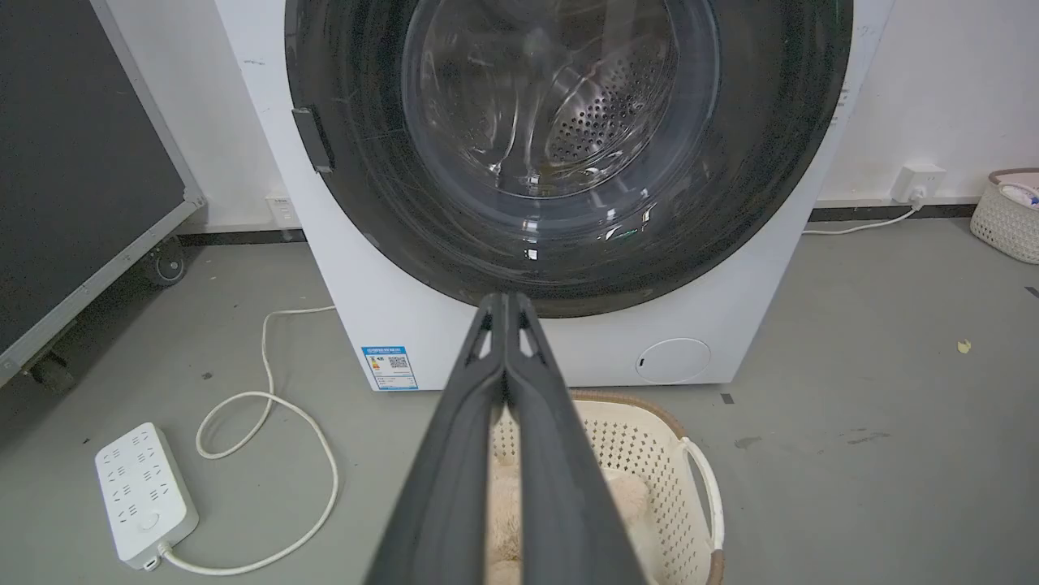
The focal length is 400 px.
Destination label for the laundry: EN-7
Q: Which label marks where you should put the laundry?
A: EN-7
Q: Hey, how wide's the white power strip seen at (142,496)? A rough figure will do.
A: around 11 cm
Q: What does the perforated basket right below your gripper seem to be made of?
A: It seems to be made of plastic.
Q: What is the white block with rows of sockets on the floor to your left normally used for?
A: It is used to plug several electrical devices into one power supply.
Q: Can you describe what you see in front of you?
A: A white front-loading machine with a round dark-rimmed door stands on a grey floor, with a cream basket holding something fluffy beneath my gripper, a power strip on the left and another basket at the far right.
